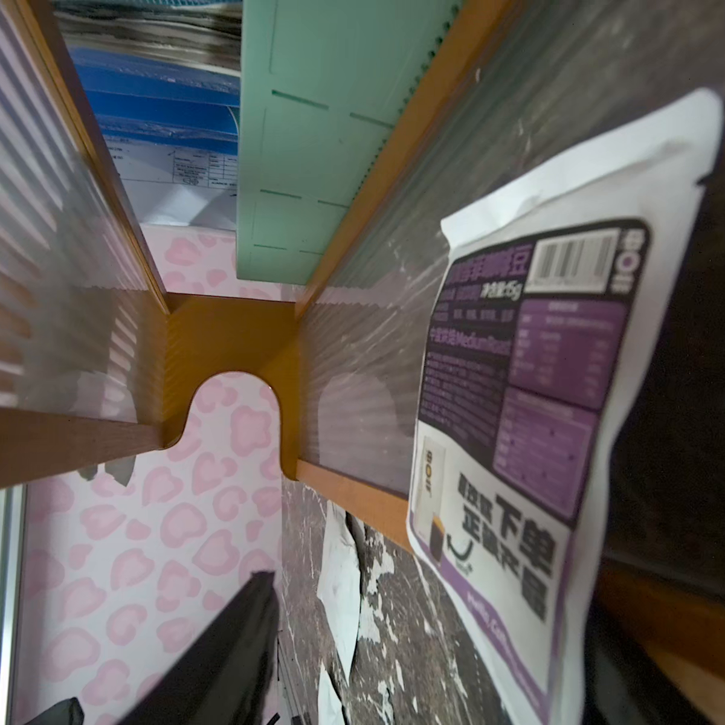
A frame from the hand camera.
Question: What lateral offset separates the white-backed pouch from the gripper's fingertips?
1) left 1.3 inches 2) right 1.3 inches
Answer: 2

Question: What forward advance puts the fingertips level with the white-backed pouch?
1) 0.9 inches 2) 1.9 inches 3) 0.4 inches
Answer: 1

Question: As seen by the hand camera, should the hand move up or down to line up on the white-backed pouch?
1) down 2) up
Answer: 2

